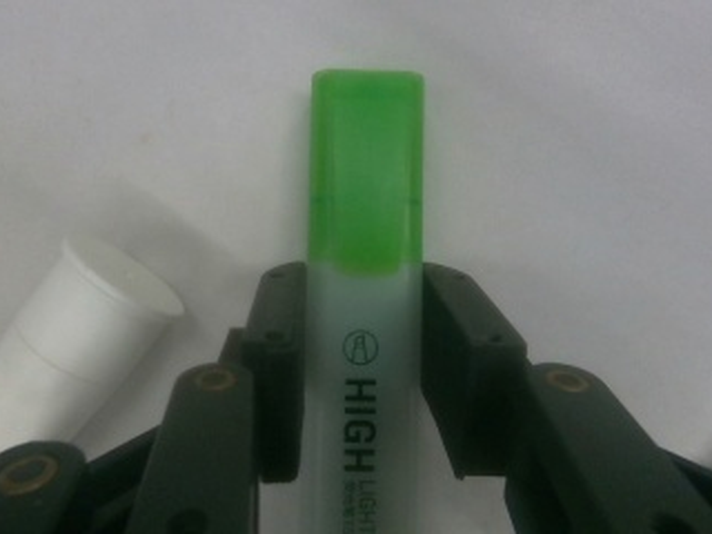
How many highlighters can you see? One
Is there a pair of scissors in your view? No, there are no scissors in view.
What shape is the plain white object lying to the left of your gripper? Roughly cylindrical
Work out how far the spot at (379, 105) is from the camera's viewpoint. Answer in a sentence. I'd say 8.1 cm.
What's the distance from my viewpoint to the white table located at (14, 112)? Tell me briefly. 10.5 cm or so.
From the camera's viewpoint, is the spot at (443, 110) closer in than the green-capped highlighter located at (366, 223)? nope
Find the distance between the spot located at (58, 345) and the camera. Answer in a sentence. It's roughly 8.4 cm from the lens.
